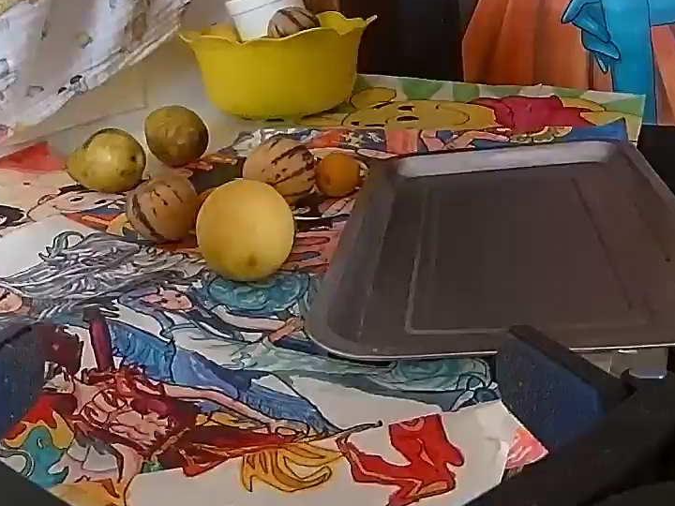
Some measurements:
In the wrist camera image, does the tiny orange fruit at (337, 172) need to be moved right or left to be at the pear?
Answer: left
To put the metal tray at (524, 247) where the yellow bowl at (276, 69) is, should it go right or left in the photo?
Answer: left
Imagine the robot picked up the yellow bowl at (276, 69) and placed it at the metal tray at (524, 247). Would it have moved the object closer to the camera or farther from the camera?
Answer: closer
When the round green fruit at (176, 133) is moved to the tiny orange fruit at (337, 172), does it go right or left in the photo?
Answer: right
Would a finger opening of 20 mm be wide enough for the yellow lemon?
Answer: no
Should the round green fruit at (176, 133) go down or up in the frame in order to reach the metal tray at (524, 247)?
Answer: down
The pear won't move. To reach it, does the metal tray at (524, 247) go up or down in the image?
Answer: up
In camera depth, does carrying the pear to the yellow lemon take it farther from the lens or closer to the lens?
Answer: closer
